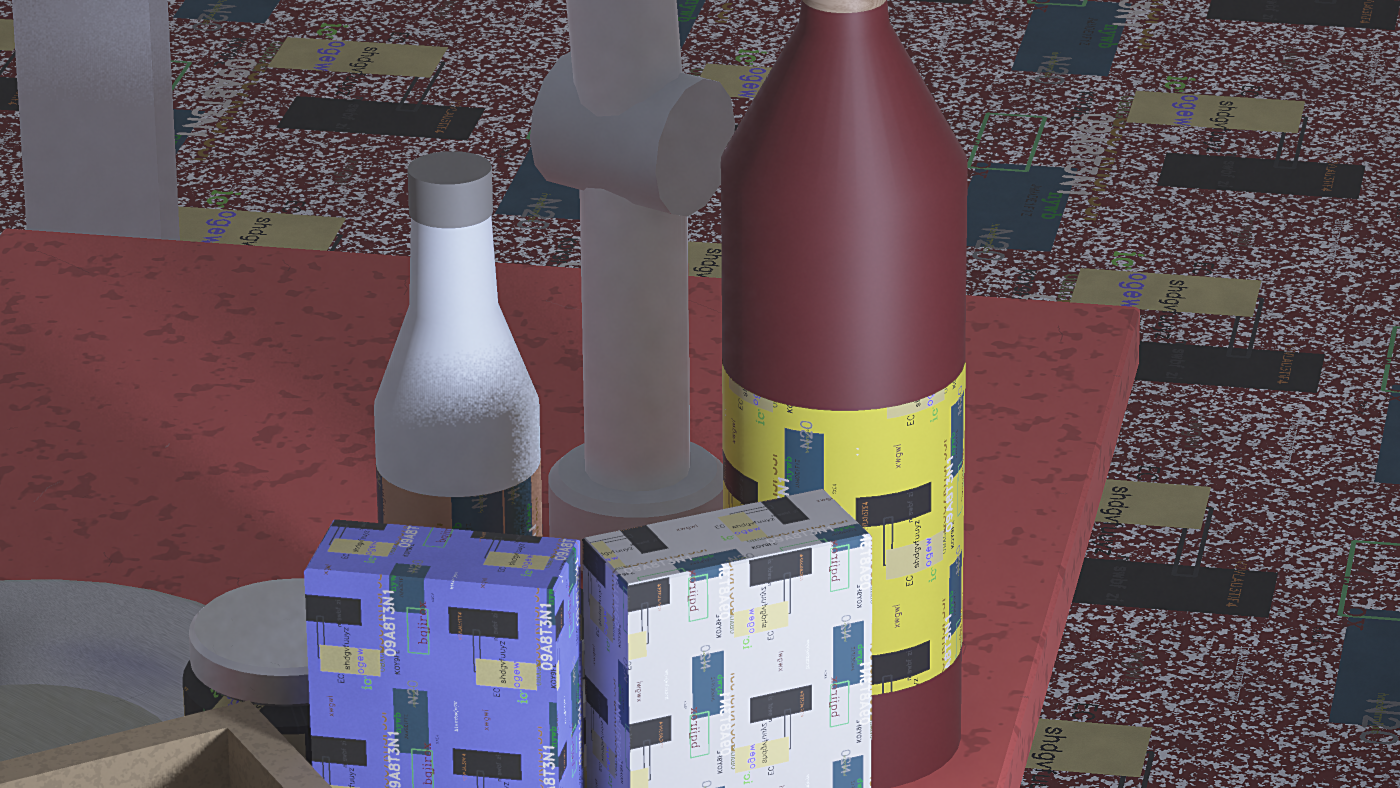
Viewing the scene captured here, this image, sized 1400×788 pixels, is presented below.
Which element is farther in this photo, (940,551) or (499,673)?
(940,551)

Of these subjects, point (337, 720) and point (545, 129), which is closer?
point (337, 720)

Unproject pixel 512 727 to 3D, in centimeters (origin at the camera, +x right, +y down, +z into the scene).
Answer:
(-6.1, 10.9, 191.4)

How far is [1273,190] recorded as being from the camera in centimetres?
415.9

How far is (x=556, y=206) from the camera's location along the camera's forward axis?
13.598ft

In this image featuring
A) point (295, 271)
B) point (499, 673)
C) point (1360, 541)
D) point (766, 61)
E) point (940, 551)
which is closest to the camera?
point (499, 673)

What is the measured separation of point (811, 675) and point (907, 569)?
0.580 feet

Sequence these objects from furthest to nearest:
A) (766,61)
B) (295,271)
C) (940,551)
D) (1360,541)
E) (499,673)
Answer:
(766,61) > (1360,541) > (295,271) > (940,551) > (499,673)

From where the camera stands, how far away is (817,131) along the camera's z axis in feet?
6.736

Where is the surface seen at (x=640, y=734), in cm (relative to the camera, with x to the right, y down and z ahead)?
(-2.0, 11.2, 192.9)

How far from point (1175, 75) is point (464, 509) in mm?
2295

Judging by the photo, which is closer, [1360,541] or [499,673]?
[499,673]

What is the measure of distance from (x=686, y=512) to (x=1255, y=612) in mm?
1337

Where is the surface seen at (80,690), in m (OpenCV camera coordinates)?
(-0.234, 0.112, 2.218)

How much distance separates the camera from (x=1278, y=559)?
364.3 cm

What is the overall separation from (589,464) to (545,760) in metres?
0.400

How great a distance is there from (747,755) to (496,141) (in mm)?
2326

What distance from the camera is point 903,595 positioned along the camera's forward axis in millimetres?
2122

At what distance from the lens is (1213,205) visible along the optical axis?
4.136 m

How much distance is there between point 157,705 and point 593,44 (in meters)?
0.298

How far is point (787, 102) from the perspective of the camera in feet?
6.758

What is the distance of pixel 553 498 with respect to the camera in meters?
2.307

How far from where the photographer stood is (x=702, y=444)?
241.4cm
